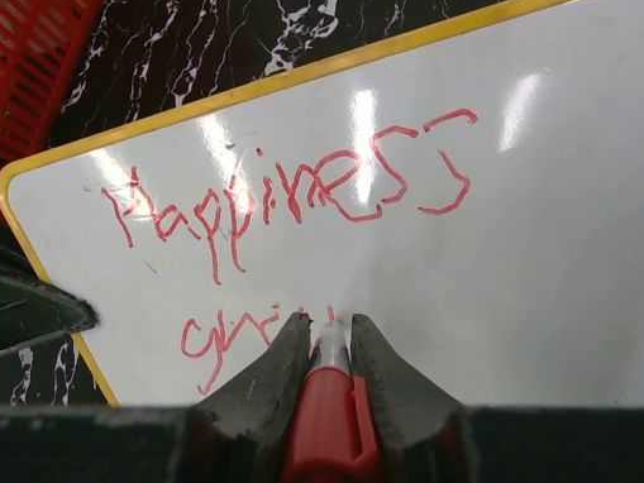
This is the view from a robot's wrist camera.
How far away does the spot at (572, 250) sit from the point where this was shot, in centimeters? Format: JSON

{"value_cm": 18.3}

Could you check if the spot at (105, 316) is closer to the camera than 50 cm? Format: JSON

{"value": true}

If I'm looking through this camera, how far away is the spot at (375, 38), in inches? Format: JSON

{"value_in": 15.3}

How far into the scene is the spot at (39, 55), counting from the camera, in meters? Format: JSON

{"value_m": 0.500}

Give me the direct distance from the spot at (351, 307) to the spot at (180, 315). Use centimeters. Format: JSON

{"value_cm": 8.6}

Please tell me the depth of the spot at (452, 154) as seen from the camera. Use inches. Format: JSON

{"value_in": 7.2}

